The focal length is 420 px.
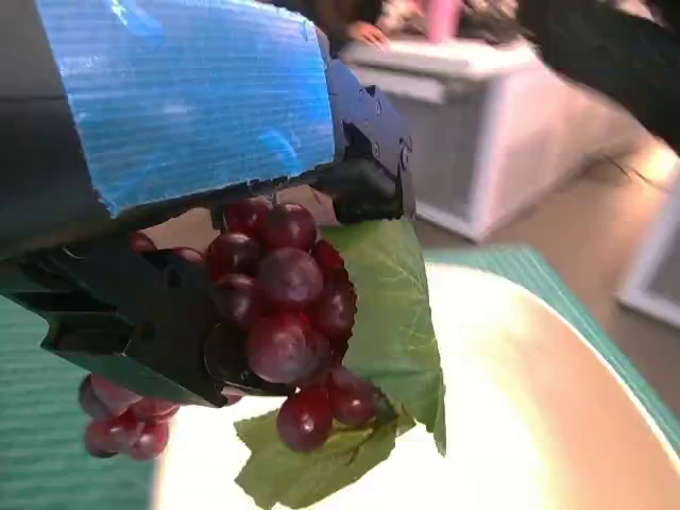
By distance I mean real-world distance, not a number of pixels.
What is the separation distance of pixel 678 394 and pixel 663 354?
14.5 cm

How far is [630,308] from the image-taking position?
1.370 meters

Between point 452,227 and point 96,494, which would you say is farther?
point 452,227

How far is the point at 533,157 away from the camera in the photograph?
1.832 m

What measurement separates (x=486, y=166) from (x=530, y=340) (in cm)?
149.5

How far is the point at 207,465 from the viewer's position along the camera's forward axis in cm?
20.1

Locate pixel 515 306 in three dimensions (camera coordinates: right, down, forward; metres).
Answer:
(0.120, 0.033, 0.281)

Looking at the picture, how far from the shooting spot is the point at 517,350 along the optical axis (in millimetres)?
279

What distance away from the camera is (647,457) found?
20.0 centimetres

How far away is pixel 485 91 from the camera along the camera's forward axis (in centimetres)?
150.1

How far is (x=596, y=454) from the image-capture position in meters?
0.221

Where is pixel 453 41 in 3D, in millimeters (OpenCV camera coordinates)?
(417, -786, 1507)

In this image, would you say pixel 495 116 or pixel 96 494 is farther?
pixel 495 116

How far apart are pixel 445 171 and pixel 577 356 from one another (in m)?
1.660

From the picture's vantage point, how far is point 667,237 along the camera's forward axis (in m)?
1.226

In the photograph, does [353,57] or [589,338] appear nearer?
[589,338]

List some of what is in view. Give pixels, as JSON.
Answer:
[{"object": "grapes", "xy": [283, 319]}]

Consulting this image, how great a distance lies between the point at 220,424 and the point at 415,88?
4.632 ft
